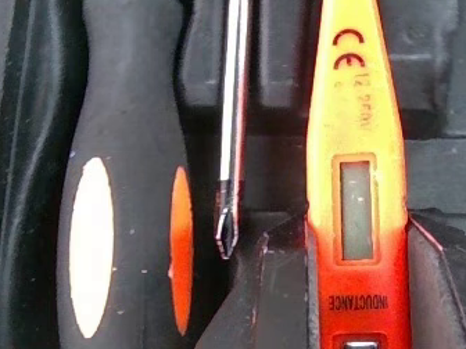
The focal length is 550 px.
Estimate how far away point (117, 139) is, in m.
0.097
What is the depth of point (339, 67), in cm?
9.6
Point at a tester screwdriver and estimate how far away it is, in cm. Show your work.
Pixel: (352, 190)
Edges: (307, 184), (404, 180)
Size in pixels = √((404 - 307)² + (184 - 180)²) = 97 px
Physical size ≈ 1.6 cm
Distance from the camera = focal length × physical size / size in pixels = 550 × 1.6 / 97 = 9.1 cm
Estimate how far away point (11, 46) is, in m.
0.098
